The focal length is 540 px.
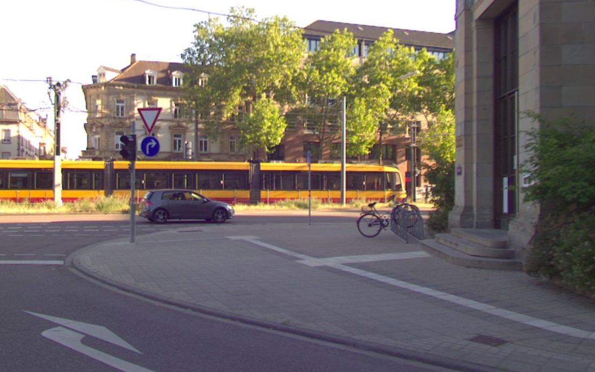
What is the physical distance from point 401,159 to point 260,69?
2960cm

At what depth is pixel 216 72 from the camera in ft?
194

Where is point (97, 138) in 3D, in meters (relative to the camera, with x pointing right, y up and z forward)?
(-23.01, 5.27, 59.81)

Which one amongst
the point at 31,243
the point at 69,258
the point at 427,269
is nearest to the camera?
the point at 427,269

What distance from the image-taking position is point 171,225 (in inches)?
895

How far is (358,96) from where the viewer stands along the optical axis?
188 ft

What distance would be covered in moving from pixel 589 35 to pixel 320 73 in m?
49.1

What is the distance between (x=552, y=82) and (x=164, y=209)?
16.0 metres

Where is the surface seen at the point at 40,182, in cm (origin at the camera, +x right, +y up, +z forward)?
(-1843, 24, 3677)

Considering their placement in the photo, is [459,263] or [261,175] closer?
[459,263]

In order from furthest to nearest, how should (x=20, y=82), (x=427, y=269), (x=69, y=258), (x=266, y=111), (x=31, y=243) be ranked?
(x=266, y=111)
(x=20, y=82)
(x=31, y=243)
(x=69, y=258)
(x=427, y=269)

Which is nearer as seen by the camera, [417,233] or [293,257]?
[293,257]

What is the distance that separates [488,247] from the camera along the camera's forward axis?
35.6ft

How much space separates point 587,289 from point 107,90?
58.7m

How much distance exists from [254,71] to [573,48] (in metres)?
44.1

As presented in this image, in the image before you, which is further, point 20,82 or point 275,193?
point 275,193

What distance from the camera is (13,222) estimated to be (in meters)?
21.9

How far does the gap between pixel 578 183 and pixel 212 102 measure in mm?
46750

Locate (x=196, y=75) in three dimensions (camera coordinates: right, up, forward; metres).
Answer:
(-10.91, 11.59, 57.49)

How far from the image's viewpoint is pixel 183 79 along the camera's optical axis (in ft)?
182

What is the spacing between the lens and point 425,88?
64.2m

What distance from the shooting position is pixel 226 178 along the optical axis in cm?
4339

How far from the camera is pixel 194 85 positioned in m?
65.2
